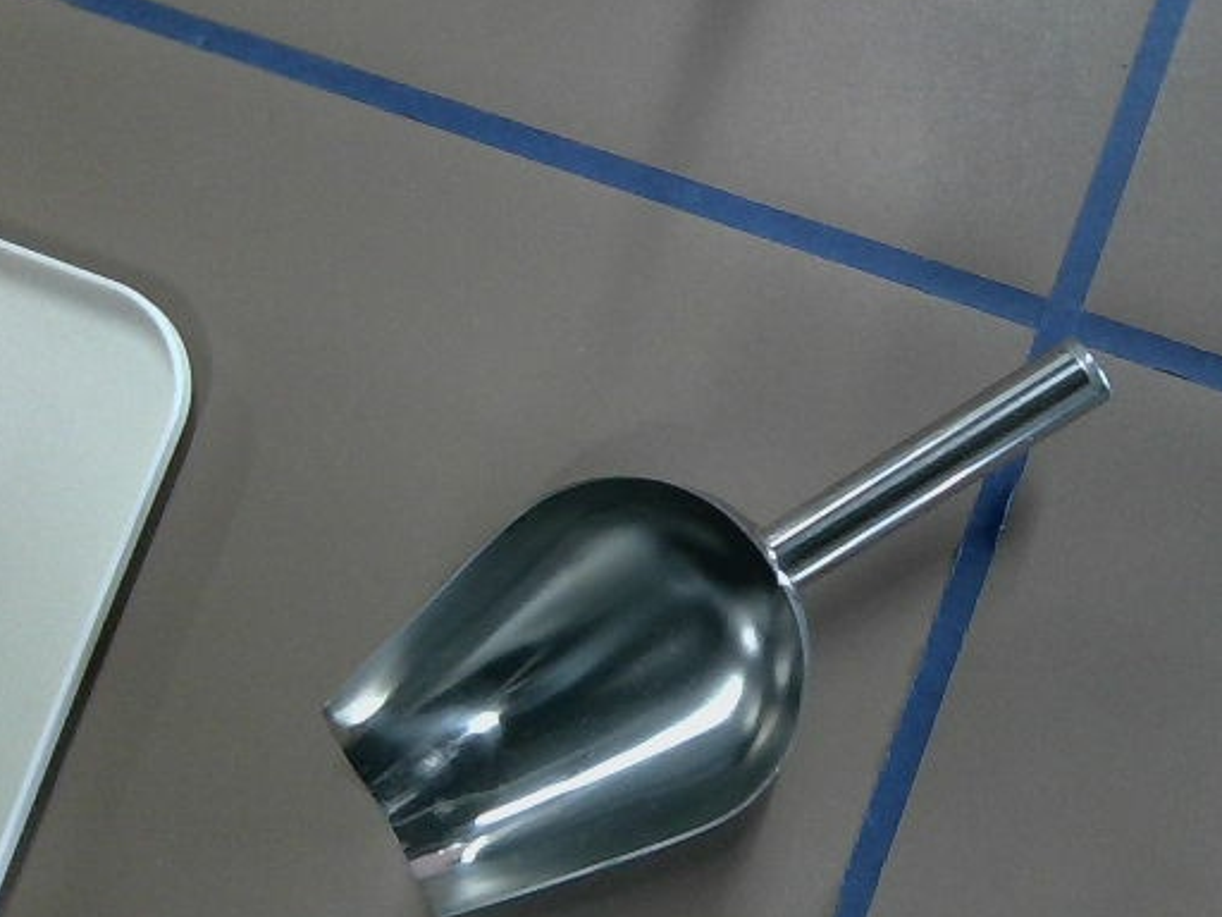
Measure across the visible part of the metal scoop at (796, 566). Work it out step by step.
Physical size ≈ 23.9 cm
Endpoints: (380, 805), (1109, 387)
Size in pixels = √((1109 - 380)² + (805 - 387)²) = 840 px
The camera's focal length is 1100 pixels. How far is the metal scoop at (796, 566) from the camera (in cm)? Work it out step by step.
Depth = focal length · physical size / size in pixels = 1100 · 23.9 / 840 = 31.3 cm
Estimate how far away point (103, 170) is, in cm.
35.7
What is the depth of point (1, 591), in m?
0.346
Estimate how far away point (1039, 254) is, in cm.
33.2
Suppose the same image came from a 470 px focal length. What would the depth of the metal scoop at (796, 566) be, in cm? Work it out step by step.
Depth = focal length · physical size / size in pixels = 470 · 23.9 / 840 = 13.4 cm
